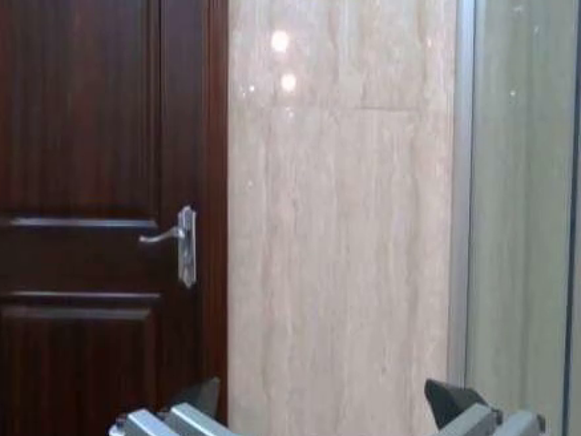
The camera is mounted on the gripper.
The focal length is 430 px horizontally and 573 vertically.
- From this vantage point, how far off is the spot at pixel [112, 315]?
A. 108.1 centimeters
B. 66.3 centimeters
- A
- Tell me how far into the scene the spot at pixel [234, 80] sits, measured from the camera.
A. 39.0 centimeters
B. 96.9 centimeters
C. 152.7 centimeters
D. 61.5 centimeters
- B
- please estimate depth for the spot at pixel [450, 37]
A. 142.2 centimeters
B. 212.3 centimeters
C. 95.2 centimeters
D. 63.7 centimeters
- C
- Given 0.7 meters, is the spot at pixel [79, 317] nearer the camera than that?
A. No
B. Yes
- A
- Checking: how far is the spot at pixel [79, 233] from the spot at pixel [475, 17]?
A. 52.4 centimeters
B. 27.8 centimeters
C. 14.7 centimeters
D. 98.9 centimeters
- D
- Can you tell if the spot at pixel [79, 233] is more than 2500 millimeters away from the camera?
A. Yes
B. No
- B
